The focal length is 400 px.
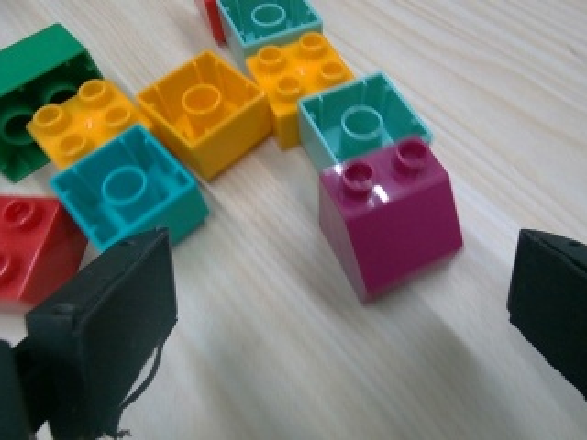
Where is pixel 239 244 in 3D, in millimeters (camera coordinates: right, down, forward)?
(-17, 8, 129)

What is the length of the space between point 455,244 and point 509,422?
0.048 m

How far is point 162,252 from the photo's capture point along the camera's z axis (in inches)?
3.30

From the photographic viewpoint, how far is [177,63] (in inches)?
6.77

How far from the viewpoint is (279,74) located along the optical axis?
139 millimetres

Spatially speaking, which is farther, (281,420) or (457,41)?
(457,41)

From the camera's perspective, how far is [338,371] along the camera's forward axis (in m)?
0.109

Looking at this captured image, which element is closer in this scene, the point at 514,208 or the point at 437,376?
the point at 437,376

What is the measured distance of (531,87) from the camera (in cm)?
15.6

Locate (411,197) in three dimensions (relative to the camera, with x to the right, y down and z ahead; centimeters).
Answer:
(3.0, -0.6, 10.0)

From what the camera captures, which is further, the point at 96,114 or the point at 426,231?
the point at 96,114

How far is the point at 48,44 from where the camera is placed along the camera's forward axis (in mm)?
142

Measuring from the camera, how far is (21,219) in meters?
0.118

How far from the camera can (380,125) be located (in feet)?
0.395

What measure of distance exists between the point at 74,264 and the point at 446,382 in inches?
4.44

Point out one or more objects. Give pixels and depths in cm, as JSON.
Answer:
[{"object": "purple block", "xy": [389, 228], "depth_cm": 10.2}]

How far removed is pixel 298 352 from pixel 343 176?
0.167 ft

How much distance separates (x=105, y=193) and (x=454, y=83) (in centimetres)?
13.5
